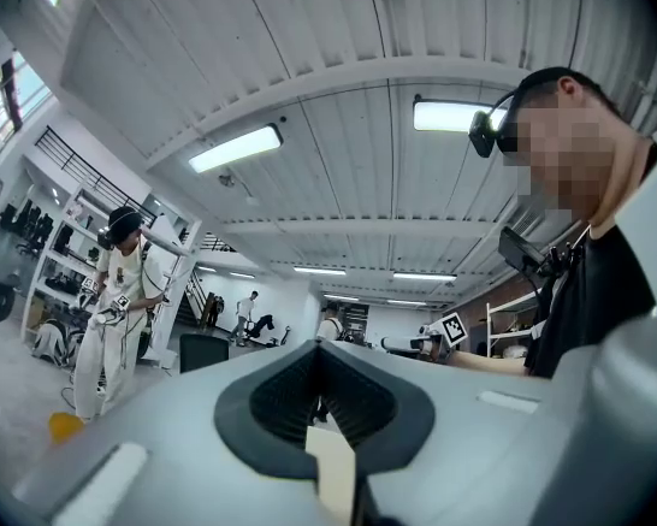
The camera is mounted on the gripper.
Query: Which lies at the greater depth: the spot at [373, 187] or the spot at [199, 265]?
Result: the spot at [199, 265]
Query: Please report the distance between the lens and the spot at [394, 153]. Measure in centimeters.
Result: ~154 cm
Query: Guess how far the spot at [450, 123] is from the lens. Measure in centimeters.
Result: ~86 cm
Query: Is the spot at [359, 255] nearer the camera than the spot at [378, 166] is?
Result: no
